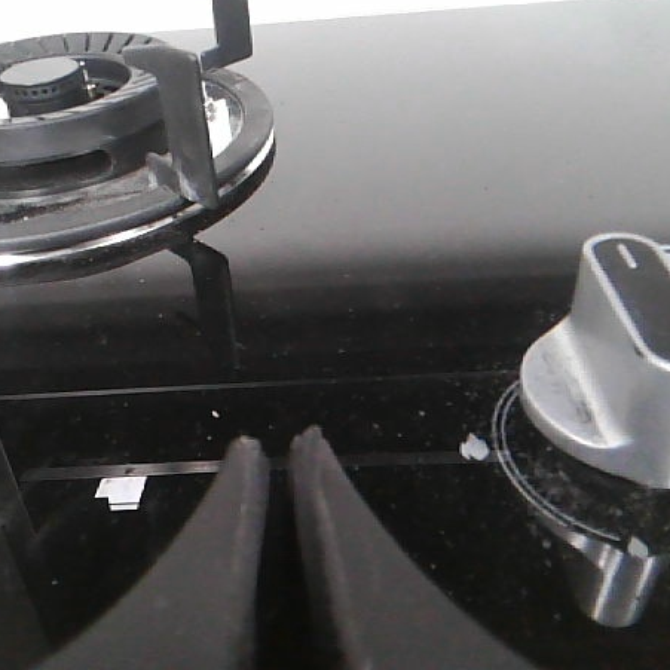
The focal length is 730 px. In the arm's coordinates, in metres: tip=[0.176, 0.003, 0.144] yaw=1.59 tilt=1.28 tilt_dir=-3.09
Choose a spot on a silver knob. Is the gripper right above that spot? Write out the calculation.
Silver knob: at (642, 366)
Going straight down, the gripper lands at: (286, 606)
Error right in the image ≈ 0.066 m
Error up in the image ≈ 0.024 m
Image right, in the arm's axes = (cos(yaw), sin(yaw)) = (cos(1.59), sin(1.59)) = (-0.019, 1.000)
Image up, in the arm's axes = (-sin(yaw), cos(yaw)) = (-1.000, -0.019)
Move = error right · image right + error up · image up = 0.066 · (-0.019, 1.000) + 0.024 · (-1.000, -0.019) = (-0.025, 0.066) m
New position = tip + move = (0.176, 0.003) + (-0.025, 0.066) = (0.151, 0.069) m
Length of the move = √((-0.025)² + 0.066²) = 0.071 m
Lined up (within 0.02 m)? 0.071 ≥ 0.02, so no
